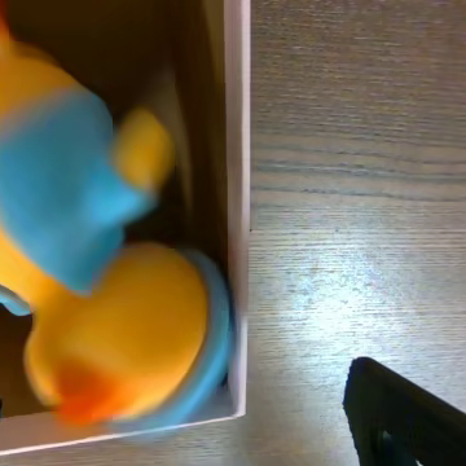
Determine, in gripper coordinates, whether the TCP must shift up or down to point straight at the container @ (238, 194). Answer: Shift up.
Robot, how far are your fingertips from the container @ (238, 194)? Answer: I estimate 4.6 cm.
